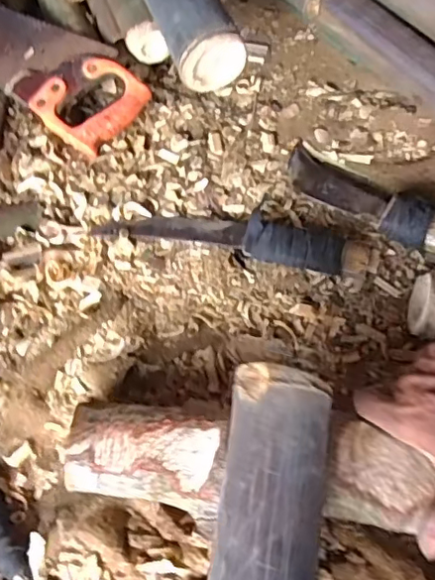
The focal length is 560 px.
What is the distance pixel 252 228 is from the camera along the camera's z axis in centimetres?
59.6

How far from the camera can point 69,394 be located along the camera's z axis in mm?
558

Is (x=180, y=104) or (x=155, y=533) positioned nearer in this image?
(x=155, y=533)

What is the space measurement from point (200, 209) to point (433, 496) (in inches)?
13.43

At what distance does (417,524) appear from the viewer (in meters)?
0.459

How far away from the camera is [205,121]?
0.680 m

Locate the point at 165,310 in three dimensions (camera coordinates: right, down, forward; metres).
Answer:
(-0.055, 0.018, 0.595)

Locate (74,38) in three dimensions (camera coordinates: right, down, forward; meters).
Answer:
(-0.178, -0.314, 0.648)

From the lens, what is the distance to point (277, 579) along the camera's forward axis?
386 mm

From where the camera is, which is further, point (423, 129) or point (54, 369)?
point (423, 129)

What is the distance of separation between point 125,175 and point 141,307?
168 mm

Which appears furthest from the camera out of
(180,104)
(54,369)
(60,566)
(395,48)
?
(180,104)

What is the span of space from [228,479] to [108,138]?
0.411 meters

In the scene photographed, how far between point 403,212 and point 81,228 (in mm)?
346

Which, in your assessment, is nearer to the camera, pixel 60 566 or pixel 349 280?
pixel 60 566

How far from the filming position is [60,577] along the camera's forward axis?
50.5 centimetres

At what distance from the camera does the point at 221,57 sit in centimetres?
55.1

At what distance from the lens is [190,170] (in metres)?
0.651

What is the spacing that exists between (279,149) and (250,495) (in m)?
0.407

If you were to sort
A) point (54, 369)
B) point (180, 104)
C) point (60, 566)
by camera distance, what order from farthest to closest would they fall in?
1. point (180, 104)
2. point (54, 369)
3. point (60, 566)

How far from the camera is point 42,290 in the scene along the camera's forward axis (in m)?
0.594

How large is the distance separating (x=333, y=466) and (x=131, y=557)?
0.602 feet

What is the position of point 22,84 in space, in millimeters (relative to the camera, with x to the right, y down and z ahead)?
(-241, -253, 644)
